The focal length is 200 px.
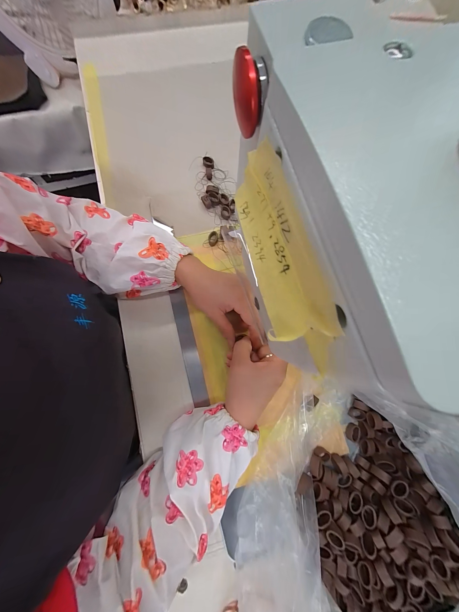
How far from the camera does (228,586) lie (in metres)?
0.237

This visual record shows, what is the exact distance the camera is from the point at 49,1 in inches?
14.71

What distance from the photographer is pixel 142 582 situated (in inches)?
6.95

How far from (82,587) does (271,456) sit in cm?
19.7

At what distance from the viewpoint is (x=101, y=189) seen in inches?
13.57

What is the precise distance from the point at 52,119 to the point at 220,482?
783mm

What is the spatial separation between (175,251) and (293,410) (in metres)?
0.260

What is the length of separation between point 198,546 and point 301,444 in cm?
14.5

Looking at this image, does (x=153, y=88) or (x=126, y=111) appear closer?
(x=153, y=88)

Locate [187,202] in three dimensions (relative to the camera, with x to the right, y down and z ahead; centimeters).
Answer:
(-7.0, -17.3, 34.1)

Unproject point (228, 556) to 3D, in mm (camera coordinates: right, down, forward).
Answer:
(-1, 301, 244)

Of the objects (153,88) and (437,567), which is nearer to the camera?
(437,567)

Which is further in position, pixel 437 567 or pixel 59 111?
pixel 59 111

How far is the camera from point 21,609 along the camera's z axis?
12.2cm

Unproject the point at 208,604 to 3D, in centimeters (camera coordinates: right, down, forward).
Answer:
(-2.4, 34.4, 23.4)

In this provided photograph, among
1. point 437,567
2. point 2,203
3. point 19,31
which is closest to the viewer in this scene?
point 2,203

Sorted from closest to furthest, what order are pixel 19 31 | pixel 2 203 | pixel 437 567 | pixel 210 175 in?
pixel 2 203 → pixel 437 567 → pixel 210 175 → pixel 19 31

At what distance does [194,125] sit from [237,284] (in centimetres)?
47.9

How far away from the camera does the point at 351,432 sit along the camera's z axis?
0.889 feet

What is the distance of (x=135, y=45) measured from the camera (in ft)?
1.373

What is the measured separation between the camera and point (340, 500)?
9.45 inches

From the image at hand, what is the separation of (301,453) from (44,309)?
315 millimetres

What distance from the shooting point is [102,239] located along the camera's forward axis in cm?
25.3
